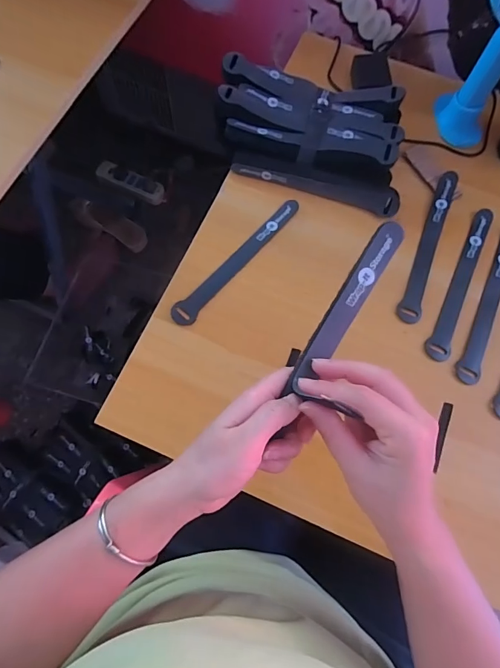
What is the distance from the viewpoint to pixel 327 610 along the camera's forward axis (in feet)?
1.152

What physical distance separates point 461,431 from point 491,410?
0.136 ft

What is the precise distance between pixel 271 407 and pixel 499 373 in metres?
0.291

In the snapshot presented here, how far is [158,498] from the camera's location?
0.832 feet

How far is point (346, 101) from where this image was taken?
0.499m

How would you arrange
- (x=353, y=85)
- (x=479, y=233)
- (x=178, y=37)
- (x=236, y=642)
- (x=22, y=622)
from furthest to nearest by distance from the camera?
(x=178, y=37) → (x=353, y=85) → (x=479, y=233) → (x=22, y=622) → (x=236, y=642)

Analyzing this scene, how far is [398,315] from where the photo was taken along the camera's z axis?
0.429 metres

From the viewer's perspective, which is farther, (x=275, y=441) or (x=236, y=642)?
(x=275, y=441)

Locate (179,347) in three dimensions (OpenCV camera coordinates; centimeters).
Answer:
(-7.3, 1.5, 40.3)

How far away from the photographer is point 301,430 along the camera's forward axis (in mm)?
281

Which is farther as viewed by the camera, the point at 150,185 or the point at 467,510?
the point at 150,185

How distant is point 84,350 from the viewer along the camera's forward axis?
0.871m

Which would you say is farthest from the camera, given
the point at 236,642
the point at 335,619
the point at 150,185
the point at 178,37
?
the point at 150,185

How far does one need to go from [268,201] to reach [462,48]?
38.4 centimetres

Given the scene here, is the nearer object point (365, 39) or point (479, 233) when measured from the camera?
point (479, 233)

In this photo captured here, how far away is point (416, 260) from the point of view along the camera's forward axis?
458 millimetres

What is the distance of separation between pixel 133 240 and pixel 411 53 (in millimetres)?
691

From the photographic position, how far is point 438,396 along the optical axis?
402mm

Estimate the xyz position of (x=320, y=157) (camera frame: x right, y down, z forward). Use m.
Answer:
(0.084, -0.209, 0.467)

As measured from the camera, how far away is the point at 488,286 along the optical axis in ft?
1.474

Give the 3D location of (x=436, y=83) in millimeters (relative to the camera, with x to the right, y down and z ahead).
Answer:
(265, -354, 558)

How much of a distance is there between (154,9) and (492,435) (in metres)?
0.987

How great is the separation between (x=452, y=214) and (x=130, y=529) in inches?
18.96
